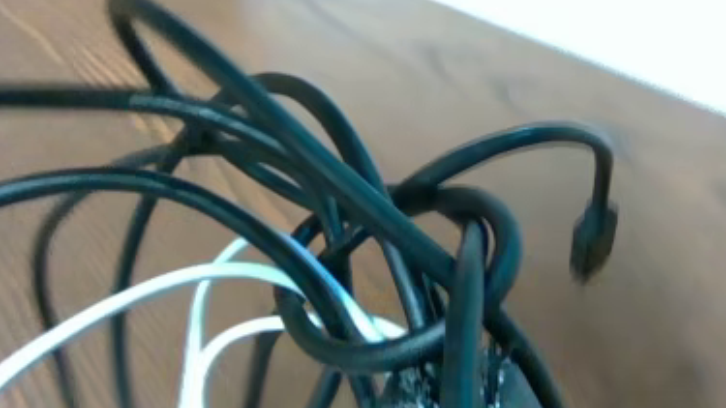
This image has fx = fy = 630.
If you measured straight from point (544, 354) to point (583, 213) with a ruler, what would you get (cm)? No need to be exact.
Roughly 12cm.
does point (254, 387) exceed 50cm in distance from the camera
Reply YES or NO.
NO.
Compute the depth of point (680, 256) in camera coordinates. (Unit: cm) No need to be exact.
Roughly 37cm.
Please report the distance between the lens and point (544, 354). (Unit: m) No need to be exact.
Roughly 0.33m.
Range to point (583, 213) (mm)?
Roughly 405mm.
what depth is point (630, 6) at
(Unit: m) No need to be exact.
Roughly 0.51m.
